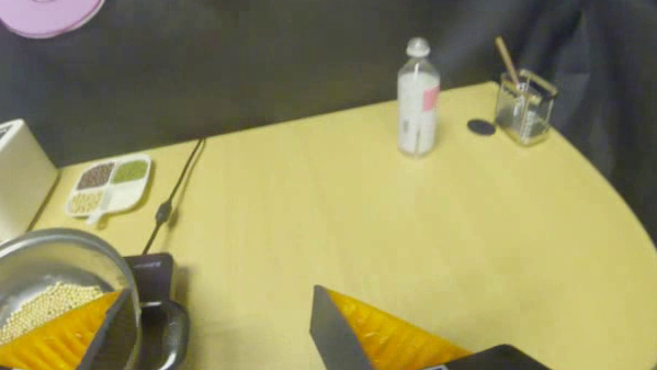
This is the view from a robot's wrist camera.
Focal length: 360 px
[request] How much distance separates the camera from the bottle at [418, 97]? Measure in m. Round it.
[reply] 0.48 m.
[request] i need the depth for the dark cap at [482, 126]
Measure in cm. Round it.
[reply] 60 cm.
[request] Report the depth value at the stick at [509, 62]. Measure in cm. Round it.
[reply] 53 cm.
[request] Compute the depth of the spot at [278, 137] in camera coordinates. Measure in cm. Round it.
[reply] 63 cm.
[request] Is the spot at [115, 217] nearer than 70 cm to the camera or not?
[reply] Yes.
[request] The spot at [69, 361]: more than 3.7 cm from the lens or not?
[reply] Yes.
